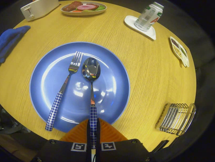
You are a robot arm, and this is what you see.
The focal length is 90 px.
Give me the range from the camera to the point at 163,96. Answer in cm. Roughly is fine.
Approx. 22 centimetres.
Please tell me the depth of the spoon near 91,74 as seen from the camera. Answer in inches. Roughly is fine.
Approx. 6 inches.
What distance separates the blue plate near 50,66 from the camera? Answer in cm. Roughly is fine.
Approx. 16 centimetres.
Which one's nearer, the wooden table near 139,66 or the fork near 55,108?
The fork.
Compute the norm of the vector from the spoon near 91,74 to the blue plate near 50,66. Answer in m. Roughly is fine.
Approx. 0.10 metres.
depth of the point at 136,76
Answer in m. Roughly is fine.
Approx. 0.21 metres.
